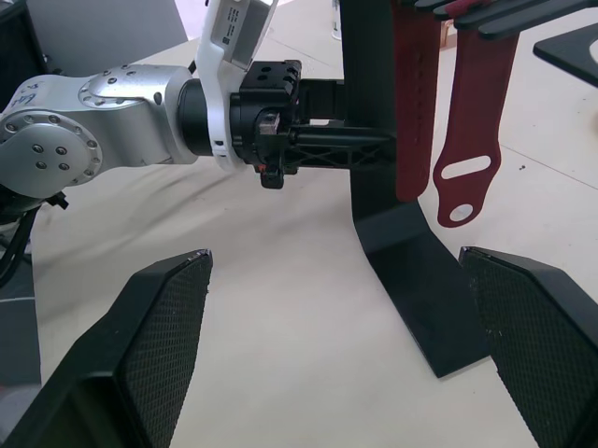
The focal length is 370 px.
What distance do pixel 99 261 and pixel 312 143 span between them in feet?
0.71

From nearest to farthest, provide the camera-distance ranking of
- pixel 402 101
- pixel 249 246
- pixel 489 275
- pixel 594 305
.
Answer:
pixel 594 305
pixel 489 275
pixel 402 101
pixel 249 246

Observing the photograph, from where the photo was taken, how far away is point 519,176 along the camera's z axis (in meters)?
0.28

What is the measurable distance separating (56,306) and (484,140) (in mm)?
309

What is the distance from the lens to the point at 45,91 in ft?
0.70

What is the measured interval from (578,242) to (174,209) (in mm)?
310

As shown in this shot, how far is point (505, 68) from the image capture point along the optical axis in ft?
0.41

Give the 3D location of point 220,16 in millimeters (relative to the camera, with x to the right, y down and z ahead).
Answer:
(-35, -92, 160)

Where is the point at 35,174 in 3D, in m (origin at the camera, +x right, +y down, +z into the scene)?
(-0.162, -0.030, 0.222)

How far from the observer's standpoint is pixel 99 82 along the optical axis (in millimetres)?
216

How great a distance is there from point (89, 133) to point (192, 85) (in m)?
0.07

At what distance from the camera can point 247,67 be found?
182 millimetres

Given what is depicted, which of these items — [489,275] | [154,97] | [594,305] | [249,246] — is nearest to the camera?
[594,305]

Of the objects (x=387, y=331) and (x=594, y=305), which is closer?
(x=594, y=305)

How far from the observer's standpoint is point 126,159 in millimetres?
229

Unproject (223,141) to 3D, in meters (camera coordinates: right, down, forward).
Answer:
(-0.042, -0.045, 0.202)

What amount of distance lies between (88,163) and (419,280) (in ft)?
0.72

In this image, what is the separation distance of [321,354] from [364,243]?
86 mm

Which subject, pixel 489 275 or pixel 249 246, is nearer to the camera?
pixel 489 275

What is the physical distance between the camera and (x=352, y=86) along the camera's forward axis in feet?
0.65

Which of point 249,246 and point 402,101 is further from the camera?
point 249,246

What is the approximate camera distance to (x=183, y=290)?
80 mm

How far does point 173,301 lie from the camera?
0.243ft
